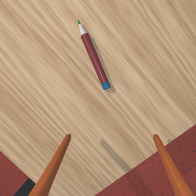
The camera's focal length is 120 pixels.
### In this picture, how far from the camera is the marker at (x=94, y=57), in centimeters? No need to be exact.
16 cm

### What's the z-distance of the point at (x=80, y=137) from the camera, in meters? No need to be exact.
0.19 m

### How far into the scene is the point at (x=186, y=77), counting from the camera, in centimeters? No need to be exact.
15 cm

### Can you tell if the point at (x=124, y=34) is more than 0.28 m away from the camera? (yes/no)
no

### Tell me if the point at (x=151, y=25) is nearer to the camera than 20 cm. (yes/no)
yes

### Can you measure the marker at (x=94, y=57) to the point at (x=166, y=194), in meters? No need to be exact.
1.68 m

